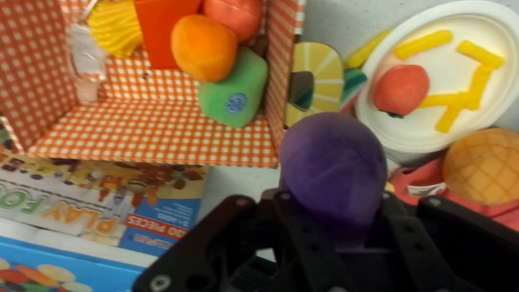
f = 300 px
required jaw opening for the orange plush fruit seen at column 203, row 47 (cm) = 5.5
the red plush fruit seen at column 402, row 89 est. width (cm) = 4.7
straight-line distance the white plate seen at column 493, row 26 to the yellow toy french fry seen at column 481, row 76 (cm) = 5.3
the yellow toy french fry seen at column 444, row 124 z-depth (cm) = 35.6
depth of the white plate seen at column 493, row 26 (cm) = 29.1
